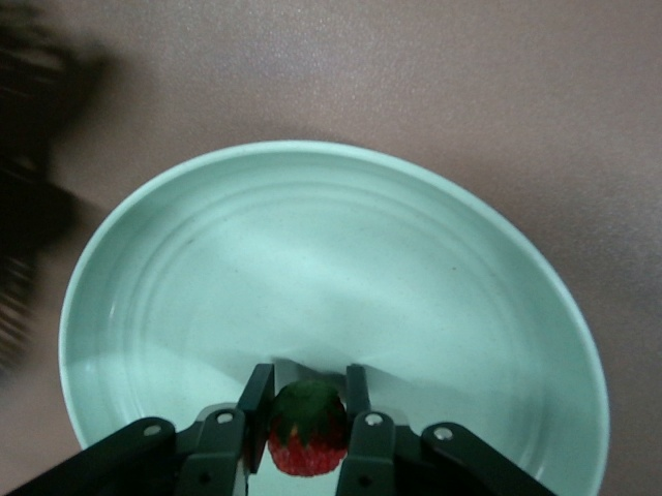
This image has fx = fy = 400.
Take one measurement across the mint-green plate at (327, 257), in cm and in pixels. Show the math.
Actual span: about 17.3 cm
Opposite edges: (71, 280), (590, 333)
Span in pixels = sqrt((590 - 71)^2 + (333 - 280)^2) = 522 px
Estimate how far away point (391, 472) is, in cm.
8.8
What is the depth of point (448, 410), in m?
0.154
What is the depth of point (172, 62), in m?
0.144
